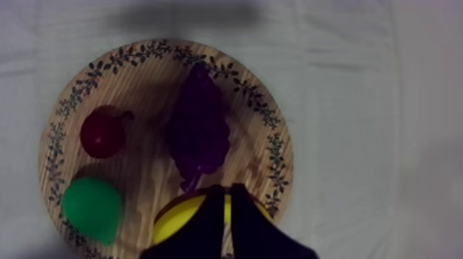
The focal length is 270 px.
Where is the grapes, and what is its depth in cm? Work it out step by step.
Location: (199, 132)
Edge pixels: (166, 132), (225, 121)
Size in pixels = sqrt((225 - 166)**2 + (132 - 121)**2) = 60 px
Physical size ~ 6.2 cm
Depth = focal length * physical size / size in pixels = 270 * 6.2 / 60 = 27.9 cm
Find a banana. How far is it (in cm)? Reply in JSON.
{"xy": [176, 215], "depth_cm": 27.2}
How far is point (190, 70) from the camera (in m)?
0.269
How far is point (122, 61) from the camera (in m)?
0.260
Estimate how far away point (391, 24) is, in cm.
36.8
